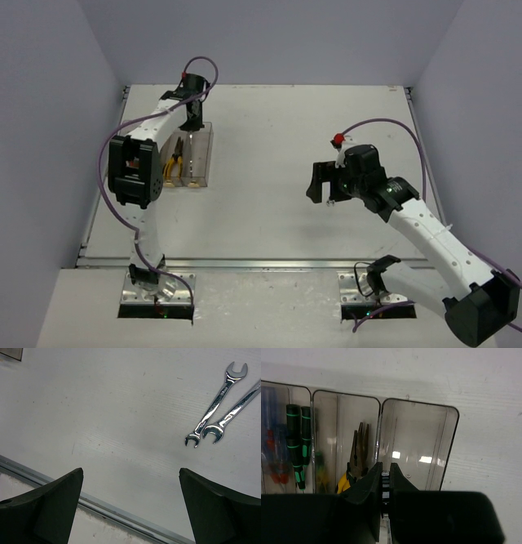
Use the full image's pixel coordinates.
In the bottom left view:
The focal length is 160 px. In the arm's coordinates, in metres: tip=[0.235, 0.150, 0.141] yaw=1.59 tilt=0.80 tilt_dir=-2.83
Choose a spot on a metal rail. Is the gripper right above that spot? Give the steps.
Metal rail: pixel (122, 513)
Where the gripper would land: (154, 452)
Error right in the image ≈ -0.067 m
Error up in the image ≈ -0.129 m
Image right, in the arm's axes = (cos(yaw), sin(yaw)) = (cos(1.59), sin(1.59)) = (-0.019, 1.000)
Image up, in the arm's axes = (-sin(yaw), cos(yaw)) = (-1.000, -0.019)
Move = error right × image right + error up × image up = -0.067 × (-0.019, 1.000) + (-0.129) × (-1.000, -0.019) = (0.130, -0.065) m
Goal = tip + move = (0.235, 0.150) + (0.130, -0.065) = (0.365, 0.085) m
Distance to move = √(0.130² + (-0.065)²) = 0.145 m
Lined up (within 0.02 m)? 0.145 ≥ 0.02, so no
